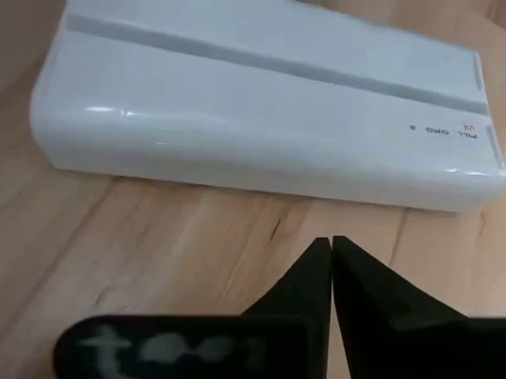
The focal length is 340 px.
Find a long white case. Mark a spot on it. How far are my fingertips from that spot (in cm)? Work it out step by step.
Where the fingertips would meet: pixel (334, 253), depth ≈ 11.0 cm
Long white case: pixel (269, 105), depth ≈ 12.7 cm
Forward = object depth − fingertip depth = 12.7 − 11.0 = 1.7 cm
Right of the fingertips ≈ -2.2 cm
Down from the fingertips ≈ -5.2 cm
Total distance = √(forward² + right² + down²) = √(1.7² + (-2.2)² + (-5.2)²) = 5.9 cm
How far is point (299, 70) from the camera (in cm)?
13.5
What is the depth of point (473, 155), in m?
0.141
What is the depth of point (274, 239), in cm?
14.4
